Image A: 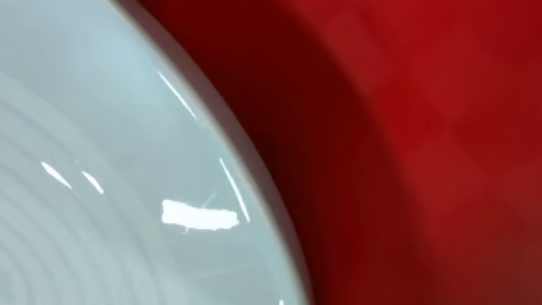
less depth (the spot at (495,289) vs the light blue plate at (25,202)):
spot at (495,289)
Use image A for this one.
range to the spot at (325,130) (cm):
8.4
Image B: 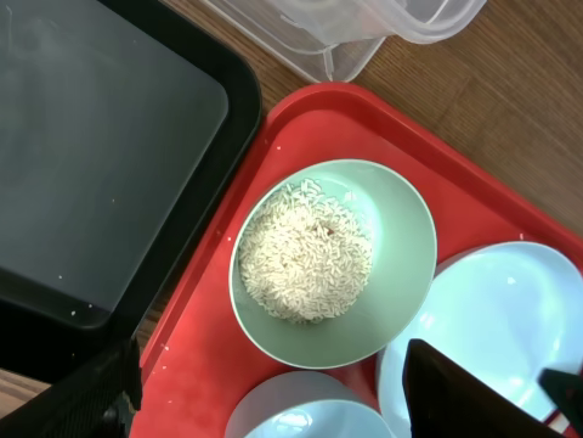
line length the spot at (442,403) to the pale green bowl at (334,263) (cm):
17.1
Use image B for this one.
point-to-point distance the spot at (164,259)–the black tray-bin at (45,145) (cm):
8.5
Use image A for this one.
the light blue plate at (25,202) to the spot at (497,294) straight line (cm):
10.2
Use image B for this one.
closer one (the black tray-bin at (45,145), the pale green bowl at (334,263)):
black tray-bin
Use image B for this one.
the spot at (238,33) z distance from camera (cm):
21.0
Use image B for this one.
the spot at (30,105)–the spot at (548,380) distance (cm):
41.4
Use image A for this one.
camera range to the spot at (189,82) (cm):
8.6
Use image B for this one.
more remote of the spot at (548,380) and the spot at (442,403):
spot at (548,380)
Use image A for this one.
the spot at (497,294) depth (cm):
8.7
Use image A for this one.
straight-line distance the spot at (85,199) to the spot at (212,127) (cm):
3.6
